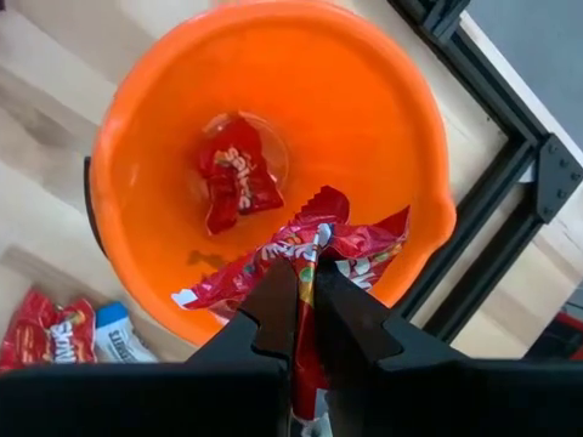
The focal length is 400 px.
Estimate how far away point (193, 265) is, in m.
0.230
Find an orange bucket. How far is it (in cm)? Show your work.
Position in the image: (269, 40)
Edges: (91, 200), (442, 128)
Size in pixels = sqrt((442 - 91)**2 + (200 - 128)**2) = 358 px
Real size ~ 16.2 cm
Depth = focal length * real size / size in pixels = 400 * 16.2 / 358 = 18.1 cm
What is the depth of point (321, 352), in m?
0.090
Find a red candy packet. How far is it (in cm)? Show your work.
Position in the image: (50, 333)
Edges: (6, 331), (94, 329)
Size in pixels = sqrt((94 - 6)**2 + (331 - 329)**2) = 88 px
Real size ~ 6.3 cm
Depth = focal length * real size / size in pixels = 400 * 6.3 / 88 = 28.6 cm
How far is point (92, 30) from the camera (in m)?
0.265
